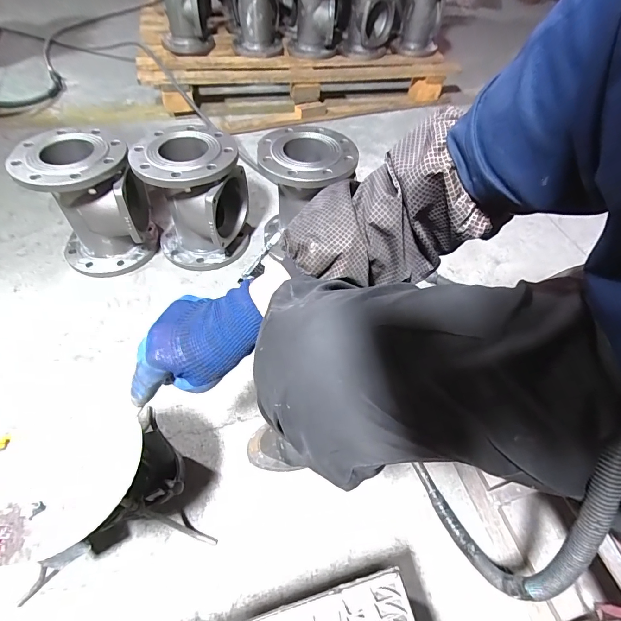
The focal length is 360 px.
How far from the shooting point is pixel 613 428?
262mm

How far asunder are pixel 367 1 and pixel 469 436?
160.6 cm

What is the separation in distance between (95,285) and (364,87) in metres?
1.40

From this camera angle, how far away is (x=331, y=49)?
1.45m

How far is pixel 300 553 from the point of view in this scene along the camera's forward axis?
53.0cm

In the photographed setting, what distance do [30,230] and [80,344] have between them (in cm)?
40.8

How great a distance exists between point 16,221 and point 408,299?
1090 millimetres

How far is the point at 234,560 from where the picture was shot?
518 mm

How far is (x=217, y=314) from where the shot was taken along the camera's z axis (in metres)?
0.33

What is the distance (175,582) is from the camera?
500mm

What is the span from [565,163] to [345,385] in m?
0.18

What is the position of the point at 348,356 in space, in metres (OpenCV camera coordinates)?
(0.022, 0.027, 0.213)

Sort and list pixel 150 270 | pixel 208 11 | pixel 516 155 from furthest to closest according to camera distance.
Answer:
pixel 208 11, pixel 150 270, pixel 516 155

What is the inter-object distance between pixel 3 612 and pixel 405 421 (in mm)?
614

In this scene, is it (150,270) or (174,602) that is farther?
(150,270)

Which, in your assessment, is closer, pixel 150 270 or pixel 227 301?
pixel 227 301

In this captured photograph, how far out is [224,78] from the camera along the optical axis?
129.5 cm

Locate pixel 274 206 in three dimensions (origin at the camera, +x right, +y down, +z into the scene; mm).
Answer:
(-104, -302, 1056)

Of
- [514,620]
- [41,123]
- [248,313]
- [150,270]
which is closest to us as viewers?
[248,313]

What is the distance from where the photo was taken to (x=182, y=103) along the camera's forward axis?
1.26 metres

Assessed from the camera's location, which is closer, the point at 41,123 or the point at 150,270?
the point at 150,270

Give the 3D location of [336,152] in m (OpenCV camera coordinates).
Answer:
(0.053, -0.327, 0.752)

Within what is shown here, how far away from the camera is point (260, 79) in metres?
1.28
